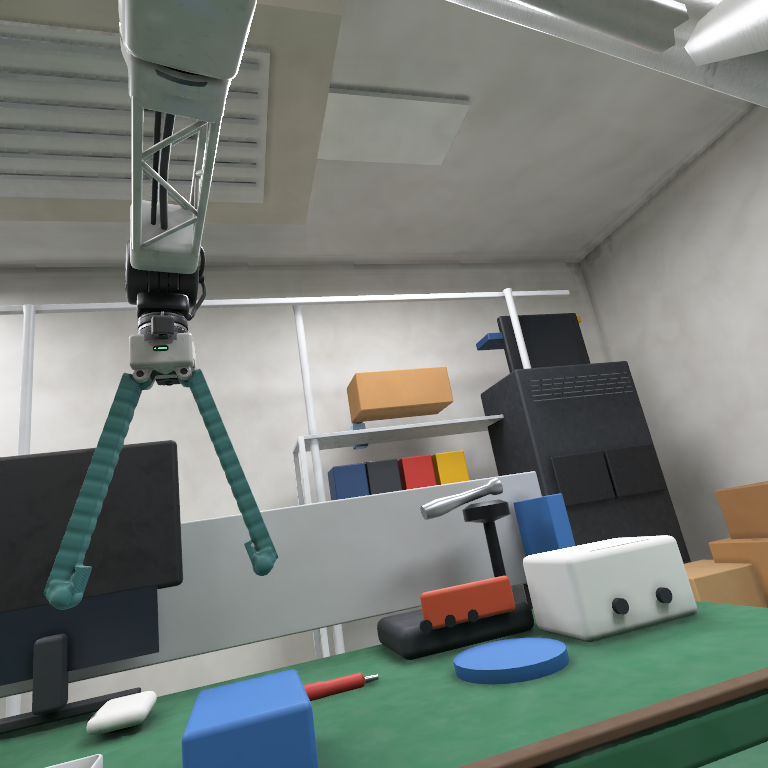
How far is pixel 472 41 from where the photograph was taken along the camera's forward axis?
8.684 ft

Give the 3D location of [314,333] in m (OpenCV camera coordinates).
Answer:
(-0.592, -0.430, 4.287)

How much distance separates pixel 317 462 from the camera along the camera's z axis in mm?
3217

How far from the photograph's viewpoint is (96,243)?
3723mm

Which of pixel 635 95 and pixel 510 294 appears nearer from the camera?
pixel 635 95

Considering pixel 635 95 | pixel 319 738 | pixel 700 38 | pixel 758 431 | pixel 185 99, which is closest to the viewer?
pixel 700 38

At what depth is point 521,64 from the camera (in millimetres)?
2833

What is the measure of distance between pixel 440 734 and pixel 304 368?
2.895 meters

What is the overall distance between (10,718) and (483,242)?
4436 millimetres

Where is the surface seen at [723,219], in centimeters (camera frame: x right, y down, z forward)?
(252.3, -122.2, 373.9)

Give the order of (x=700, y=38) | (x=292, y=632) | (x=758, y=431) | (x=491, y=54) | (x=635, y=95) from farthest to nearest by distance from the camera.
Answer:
(x=758, y=431) → (x=635, y=95) → (x=491, y=54) → (x=292, y=632) → (x=700, y=38)

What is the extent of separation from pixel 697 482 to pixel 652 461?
1.051 m

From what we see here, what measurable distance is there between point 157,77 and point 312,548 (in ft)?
3.598

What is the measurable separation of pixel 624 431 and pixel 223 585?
309.1cm

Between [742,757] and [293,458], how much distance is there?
9.104 ft

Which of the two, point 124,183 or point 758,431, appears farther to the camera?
point 758,431

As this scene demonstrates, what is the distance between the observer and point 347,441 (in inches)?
139.11

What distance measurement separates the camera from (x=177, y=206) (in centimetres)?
65.0

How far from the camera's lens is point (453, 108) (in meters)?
2.991

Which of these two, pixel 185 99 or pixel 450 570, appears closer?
pixel 185 99

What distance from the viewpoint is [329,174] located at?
3.427 m

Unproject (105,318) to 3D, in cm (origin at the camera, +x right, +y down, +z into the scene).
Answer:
(-215.3, -50.6, 388.9)

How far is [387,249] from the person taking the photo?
4.451 metres
